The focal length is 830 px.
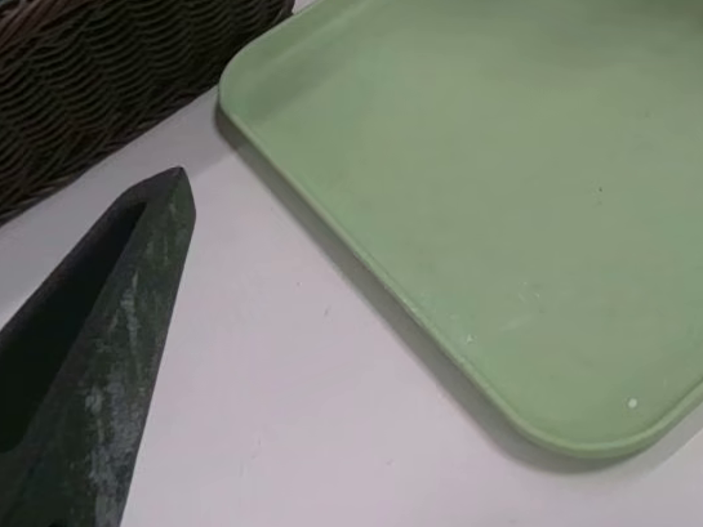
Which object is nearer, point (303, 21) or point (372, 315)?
point (372, 315)

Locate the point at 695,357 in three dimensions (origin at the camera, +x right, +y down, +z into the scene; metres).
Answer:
(0.112, 0.031, 0.261)

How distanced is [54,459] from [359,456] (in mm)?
211

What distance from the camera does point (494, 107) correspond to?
351mm

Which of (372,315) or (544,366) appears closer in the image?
(544,366)

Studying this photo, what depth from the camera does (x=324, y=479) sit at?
0.28 metres

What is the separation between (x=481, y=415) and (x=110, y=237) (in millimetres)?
194

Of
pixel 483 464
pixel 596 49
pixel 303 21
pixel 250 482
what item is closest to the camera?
pixel 483 464

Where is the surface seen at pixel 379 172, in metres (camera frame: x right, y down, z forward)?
(0.013, -0.039, 0.350)

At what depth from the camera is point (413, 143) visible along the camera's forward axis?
35.4 centimetres

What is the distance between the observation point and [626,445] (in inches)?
9.64

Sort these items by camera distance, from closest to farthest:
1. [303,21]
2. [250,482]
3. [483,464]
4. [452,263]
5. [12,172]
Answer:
[483,464] < [250,482] < [452,263] < [12,172] < [303,21]

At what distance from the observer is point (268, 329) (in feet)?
1.06

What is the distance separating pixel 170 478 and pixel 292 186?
12.5cm

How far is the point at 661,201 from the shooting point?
11.77 inches

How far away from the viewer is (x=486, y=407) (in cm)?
27.7

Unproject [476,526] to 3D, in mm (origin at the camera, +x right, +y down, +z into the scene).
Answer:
(39, 80, 256)

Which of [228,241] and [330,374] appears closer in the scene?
[330,374]

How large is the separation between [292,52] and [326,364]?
0.18 meters

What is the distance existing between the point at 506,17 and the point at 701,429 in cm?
21.8

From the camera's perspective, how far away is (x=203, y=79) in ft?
1.35

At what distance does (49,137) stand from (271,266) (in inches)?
4.81

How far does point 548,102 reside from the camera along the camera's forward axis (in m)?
0.34
